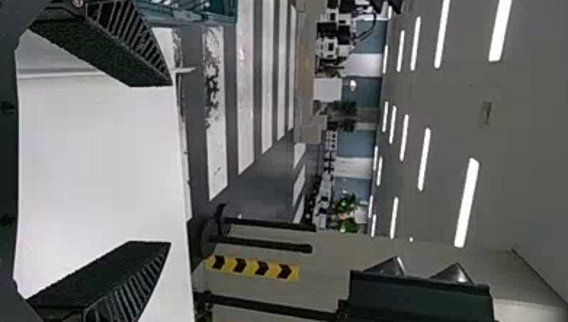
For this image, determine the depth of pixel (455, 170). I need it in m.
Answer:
Depth: 4.516 m.
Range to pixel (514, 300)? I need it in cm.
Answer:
I'd say 221.9 cm.
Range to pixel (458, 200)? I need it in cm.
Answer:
429.1 cm.
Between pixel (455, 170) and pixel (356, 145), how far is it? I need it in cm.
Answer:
924.0 cm
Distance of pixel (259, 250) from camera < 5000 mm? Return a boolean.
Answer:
true
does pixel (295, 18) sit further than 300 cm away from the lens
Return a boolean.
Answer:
true
